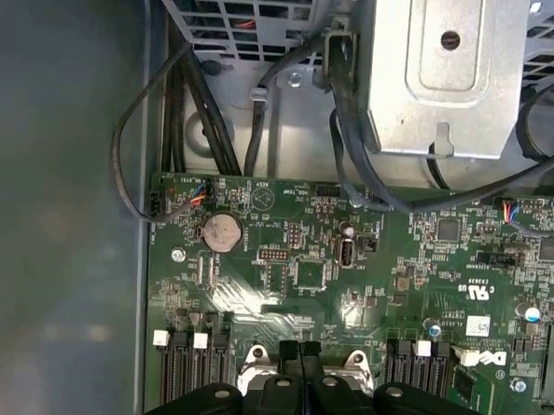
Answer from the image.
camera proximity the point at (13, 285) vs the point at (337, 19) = point at (13, 285)
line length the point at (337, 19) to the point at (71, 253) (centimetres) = 13.1
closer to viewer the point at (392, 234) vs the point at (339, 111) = point at (339, 111)
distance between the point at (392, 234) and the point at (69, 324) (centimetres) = 15.6
